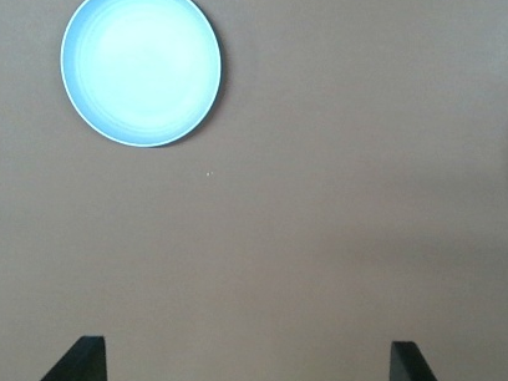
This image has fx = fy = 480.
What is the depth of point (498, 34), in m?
0.59
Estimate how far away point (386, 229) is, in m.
0.64
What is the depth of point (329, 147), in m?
0.62
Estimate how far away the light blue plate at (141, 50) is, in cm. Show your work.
Real size ≈ 19.6 cm
Opposite edges: (61, 63), (219, 63)
Size in pixels = 219 - 61 = 158 px
Distance from the camera = focal length · real size / size in pixels = 480 · 19.6 / 158 = 59.5 cm
